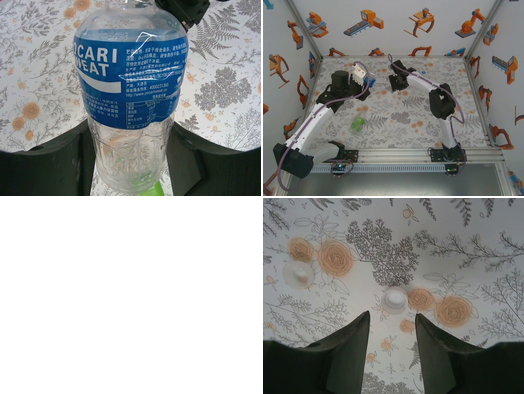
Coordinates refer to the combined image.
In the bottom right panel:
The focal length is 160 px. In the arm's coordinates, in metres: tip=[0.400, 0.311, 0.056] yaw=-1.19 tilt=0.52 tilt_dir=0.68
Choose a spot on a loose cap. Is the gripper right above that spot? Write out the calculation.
Loose cap: pixel (394, 300)
Spot straight below the gripper: (397, 302)
Gap right in the picture ≈ -0.004 m
Gap up in the picture ≈ 0.001 m
Picture right, in the arm's axes = (cos(yaw), sin(yaw)) = (cos(-1.19), sin(-1.19)) = (0.372, -0.928)
Picture up, in the arm's axes = (-sin(yaw), cos(yaw)) = (0.928, 0.372)
Move = gap right × picture right + gap up × picture up = -0.004 × (0.372, -0.928) + 0.001 × (0.928, 0.372) = (-0.001, 0.004) m
Target = tip + move = (0.400, 0.311) + (-0.001, 0.004) = (0.399, 0.315) m
Length of the move = √((-0.001)² + 0.004²) = 0.004 m
Lined up (within 0.02 m)? 0.004 < 0.02, so yes
